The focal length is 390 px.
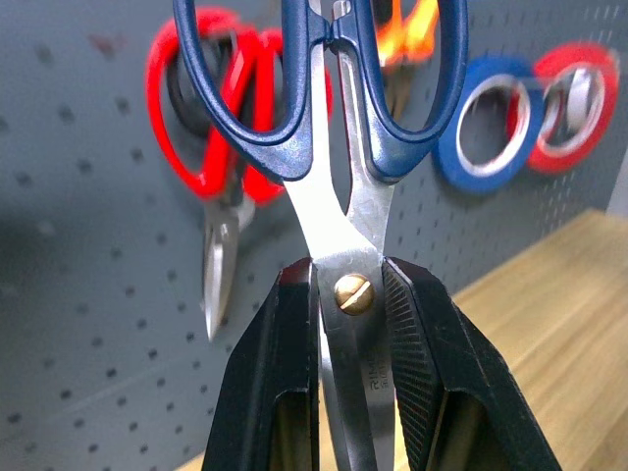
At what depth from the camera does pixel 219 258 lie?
0.212m

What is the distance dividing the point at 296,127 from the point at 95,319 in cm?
18.5

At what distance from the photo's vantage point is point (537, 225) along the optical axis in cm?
48.9

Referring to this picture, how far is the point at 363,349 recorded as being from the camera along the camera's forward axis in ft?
0.325

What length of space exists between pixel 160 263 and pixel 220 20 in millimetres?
134

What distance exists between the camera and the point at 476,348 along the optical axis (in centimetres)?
6.7

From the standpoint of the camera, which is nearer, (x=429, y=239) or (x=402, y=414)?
(x=402, y=414)

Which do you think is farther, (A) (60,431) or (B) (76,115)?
(A) (60,431)

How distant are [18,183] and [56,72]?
0.174 feet

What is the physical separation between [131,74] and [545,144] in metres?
0.370

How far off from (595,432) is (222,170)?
329mm

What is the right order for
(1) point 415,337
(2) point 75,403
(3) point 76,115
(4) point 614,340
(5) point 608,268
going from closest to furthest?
(1) point 415,337
(3) point 76,115
(2) point 75,403
(4) point 614,340
(5) point 608,268

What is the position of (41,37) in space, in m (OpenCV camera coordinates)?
(-0.113, -0.083, 0.157)

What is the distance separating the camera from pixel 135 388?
0.806ft

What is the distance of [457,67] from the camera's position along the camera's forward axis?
10.3 centimetres

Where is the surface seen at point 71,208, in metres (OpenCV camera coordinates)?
(-0.118, -0.014, 0.186)

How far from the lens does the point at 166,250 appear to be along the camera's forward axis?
22.2 centimetres

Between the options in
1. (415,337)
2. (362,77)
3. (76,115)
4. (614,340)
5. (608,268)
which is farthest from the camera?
(608,268)

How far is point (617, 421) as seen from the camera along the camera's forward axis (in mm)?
293

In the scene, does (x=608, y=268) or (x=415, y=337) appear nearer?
(x=415, y=337)

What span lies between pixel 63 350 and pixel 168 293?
0.062 meters

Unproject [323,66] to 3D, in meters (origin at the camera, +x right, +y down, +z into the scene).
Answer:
(0.002, -0.044, 0.097)

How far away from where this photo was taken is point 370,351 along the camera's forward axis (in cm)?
9.9
